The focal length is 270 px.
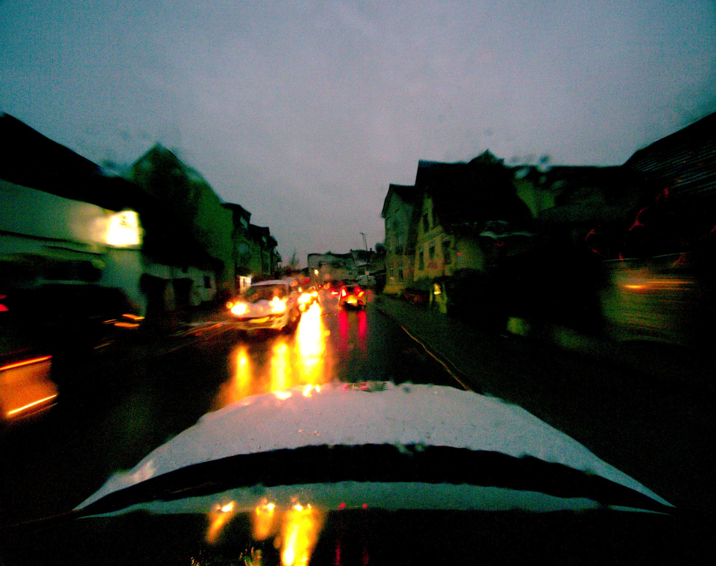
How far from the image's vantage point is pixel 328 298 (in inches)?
623

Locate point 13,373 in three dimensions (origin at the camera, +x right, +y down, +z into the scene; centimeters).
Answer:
(-332, 86, 254)

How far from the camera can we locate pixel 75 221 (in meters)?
9.56

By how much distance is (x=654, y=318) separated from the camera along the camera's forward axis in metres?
3.17

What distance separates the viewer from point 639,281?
131 inches

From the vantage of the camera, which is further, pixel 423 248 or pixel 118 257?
pixel 423 248

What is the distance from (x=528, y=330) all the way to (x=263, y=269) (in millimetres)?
33441

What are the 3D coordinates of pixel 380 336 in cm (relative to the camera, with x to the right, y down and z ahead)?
(50, 156, 769)

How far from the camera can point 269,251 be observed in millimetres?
39508

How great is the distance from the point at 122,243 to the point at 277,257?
146ft

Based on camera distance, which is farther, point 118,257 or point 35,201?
point 118,257

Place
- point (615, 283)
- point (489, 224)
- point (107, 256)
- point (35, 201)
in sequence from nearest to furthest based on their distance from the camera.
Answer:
point (615, 283)
point (35, 201)
point (107, 256)
point (489, 224)

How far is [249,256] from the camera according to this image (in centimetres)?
2832

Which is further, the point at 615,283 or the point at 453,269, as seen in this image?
the point at 453,269

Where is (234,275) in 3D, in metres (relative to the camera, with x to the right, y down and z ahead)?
(-11.33, -0.49, 23.72)

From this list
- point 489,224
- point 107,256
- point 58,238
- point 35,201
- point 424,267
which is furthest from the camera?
point 424,267

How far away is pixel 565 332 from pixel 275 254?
150 feet

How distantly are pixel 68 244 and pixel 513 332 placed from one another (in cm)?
1463

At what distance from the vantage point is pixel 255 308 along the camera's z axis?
8.61 meters

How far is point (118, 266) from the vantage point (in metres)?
11.3

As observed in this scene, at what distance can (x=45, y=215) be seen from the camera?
340 inches

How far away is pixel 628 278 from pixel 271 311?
831cm

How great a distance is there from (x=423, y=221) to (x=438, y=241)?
3.19 m
